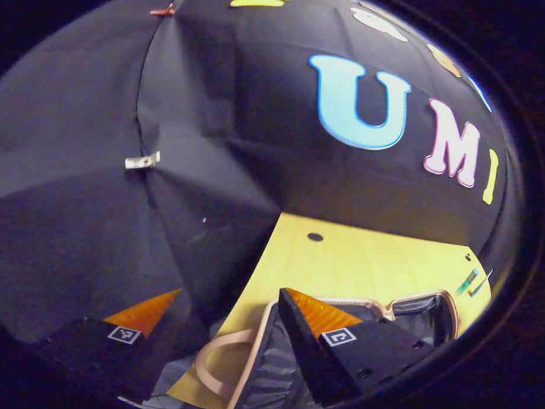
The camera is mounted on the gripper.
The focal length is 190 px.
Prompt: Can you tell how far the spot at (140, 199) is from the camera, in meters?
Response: 0.377

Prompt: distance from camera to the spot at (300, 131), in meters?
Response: 0.520

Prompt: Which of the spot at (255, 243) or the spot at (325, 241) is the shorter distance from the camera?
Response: spot at (325, 241)

